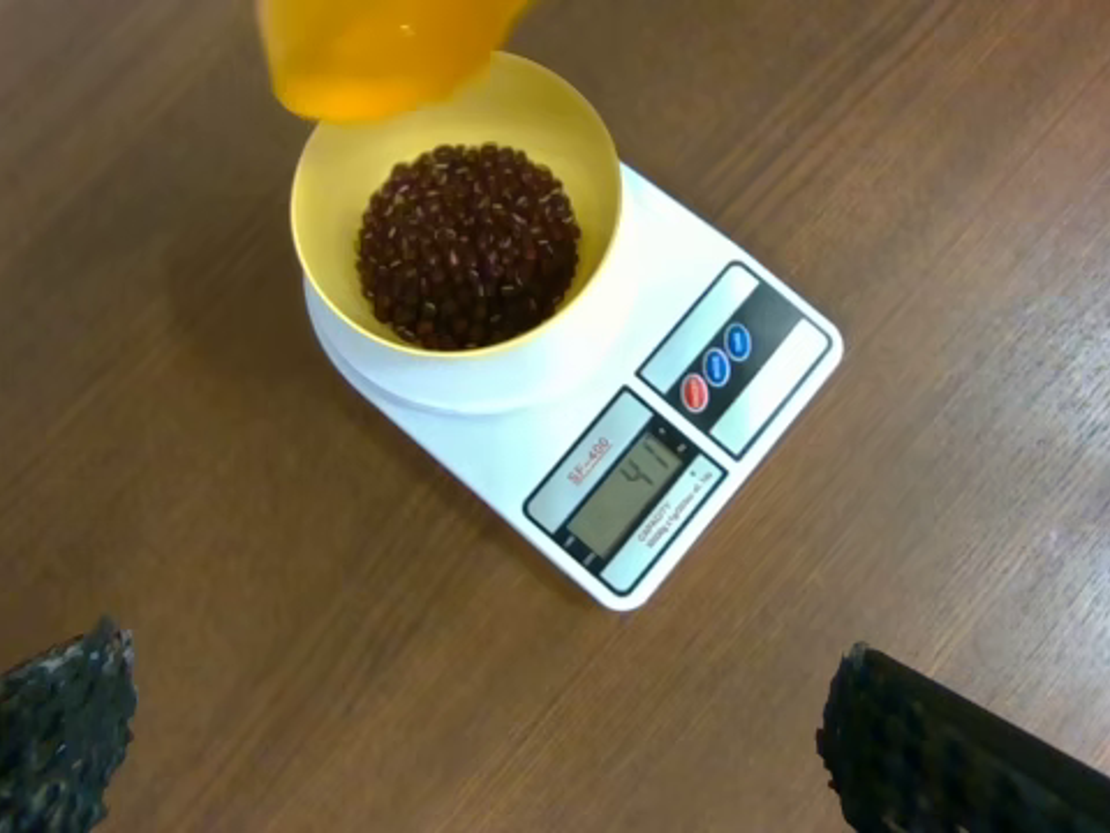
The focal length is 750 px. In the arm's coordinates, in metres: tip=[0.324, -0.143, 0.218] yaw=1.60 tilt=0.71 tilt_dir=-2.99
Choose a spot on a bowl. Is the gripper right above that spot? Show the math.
Bowl: at (519, 107)
Spot straight below the gripper: (546, 629)
Error right in the image ~ -0.005 m
Error up in the image ~ 0.198 m
Image right, in the arm's axes = (cos(yaw), sin(yaw)) = (cos(1.60), sin(1.60)) = (-0.029, 1.000)
Image up, in the arm's axes = (-sin(yaw), cos(yaw)) = (-1.000, -0.029)
Move = error right * image right + error up * image up = -0.005 * (-0.029, 1.000) + 0.198 * (-1.000, -0.029) = (-0.198, -0.011) m
Goal = tip + move = (0.324, -0.143) + (-0.198, -0.011) = (0.126, -0.154) m
Distance to move = sqrt((-0.198)**2 + (-0.011)**2) = 0.198 m
Lined up (within 0.02 m)? 0.198 >= 0.02, so no
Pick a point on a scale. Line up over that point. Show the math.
Scale: at (607, 429)
Spot straight below the gripper: (546, 629)
Error right in the image ~ 0.026 m
Error up in the image ~ 0.080 m
Image right, in the arm's axes = (cos(yaw), sin(yaw)) = (cos(1.60), sin(1.60)) = (-0.029, 1.000)
Image up, in the arm's axes = (-sin(yaw), cos(yaw)) = (-1.000, -0.029)
Move = error right * image right + error up * image up = 0.026 * (-0.029, 1.000) + 0.080 * (-1.000, -0.029) = (-0.081, 0.024) m
Goal = tip + move = (0.324, -0.143) + (-0.081, 0.024) = (0.243, -0.119) m
Distance to move = sqrt((-0.081)**2 + 0.024**2) = 0.084 m
Lined up to begin with (within 0.02 m)? 0.084 >= 0.02, so no
